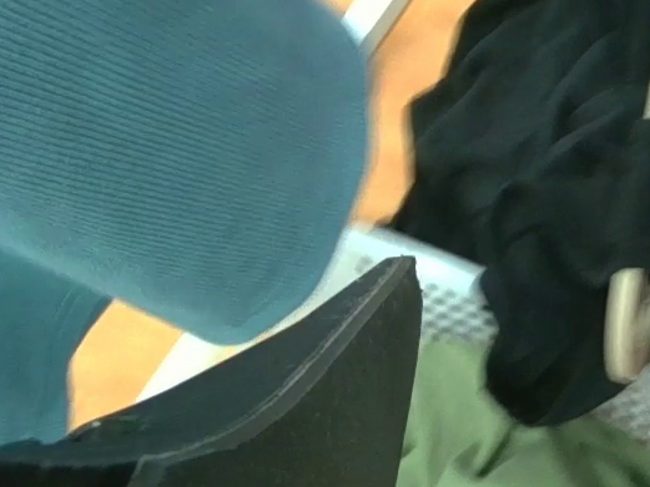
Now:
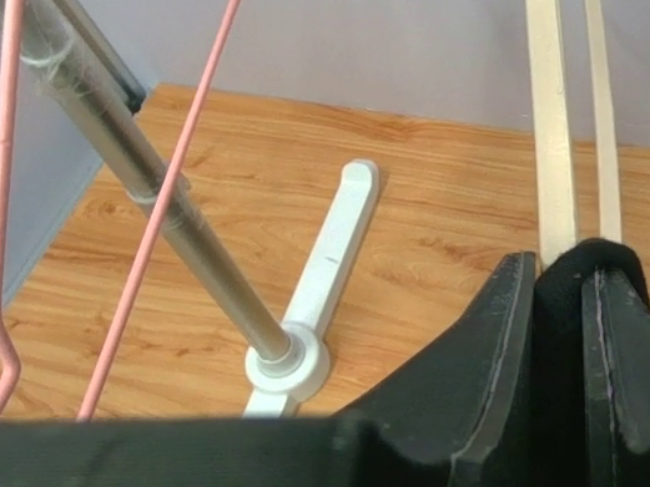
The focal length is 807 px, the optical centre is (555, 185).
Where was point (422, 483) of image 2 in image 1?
on the gripper
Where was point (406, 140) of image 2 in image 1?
out of view
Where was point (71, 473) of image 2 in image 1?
on the gripper
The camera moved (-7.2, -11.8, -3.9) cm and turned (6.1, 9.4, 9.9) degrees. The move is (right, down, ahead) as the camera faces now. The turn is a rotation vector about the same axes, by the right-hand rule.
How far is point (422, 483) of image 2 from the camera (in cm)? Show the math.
In image 1: it moves with the camera, so can't triangulate
Depth ≈ 4.7 cm
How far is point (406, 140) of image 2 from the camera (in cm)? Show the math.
In image 1: out of view, so can't triangulate
Depth ≈ 75.2 cm
